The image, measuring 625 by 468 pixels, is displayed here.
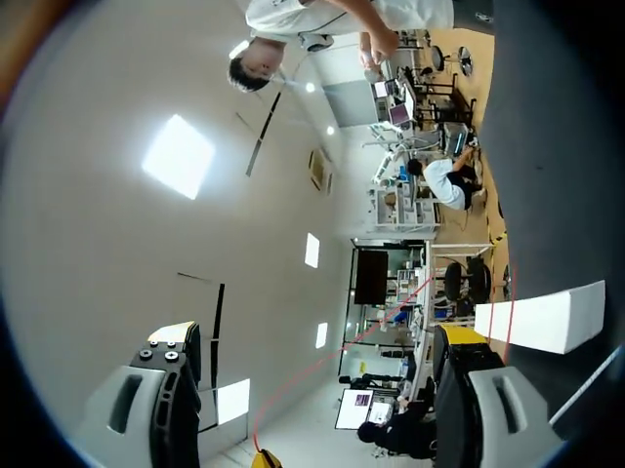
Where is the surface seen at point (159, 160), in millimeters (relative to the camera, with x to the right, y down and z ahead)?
(-1216, -602, 1152)

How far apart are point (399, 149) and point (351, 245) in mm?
4091

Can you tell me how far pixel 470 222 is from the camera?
2.134 metres

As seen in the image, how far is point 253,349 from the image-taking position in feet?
7.493

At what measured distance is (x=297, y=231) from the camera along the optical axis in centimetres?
344.7

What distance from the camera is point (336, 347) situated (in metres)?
5.623

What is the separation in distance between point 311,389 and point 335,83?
25.375 ft

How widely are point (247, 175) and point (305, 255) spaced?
6.290ft

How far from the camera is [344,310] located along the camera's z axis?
6.179 metres

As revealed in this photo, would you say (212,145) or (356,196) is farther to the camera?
(356,196)

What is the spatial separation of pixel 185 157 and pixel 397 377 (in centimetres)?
391.1

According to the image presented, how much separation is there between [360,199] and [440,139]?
3109 mm

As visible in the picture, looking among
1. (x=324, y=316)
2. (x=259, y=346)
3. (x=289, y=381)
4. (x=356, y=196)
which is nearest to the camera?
(x=259, y=346)

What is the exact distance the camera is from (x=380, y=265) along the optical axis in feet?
7.235

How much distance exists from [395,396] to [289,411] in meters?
2.118

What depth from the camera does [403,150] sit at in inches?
94.19

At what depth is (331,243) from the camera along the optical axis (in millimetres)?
5084

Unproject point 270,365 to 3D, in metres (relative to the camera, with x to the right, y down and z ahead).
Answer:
(-0.712, 1.896, 2.599)

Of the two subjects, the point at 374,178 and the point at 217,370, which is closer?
the point at 217,370

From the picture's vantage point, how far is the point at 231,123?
1.922 metres

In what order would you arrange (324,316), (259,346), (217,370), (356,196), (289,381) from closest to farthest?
(217,370)
(259,346)
(289,381)
(324,316)
(356,196)

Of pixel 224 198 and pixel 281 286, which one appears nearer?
pixel 224 198

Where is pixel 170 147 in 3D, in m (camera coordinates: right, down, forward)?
(-1.189, -0.734, 1.226)
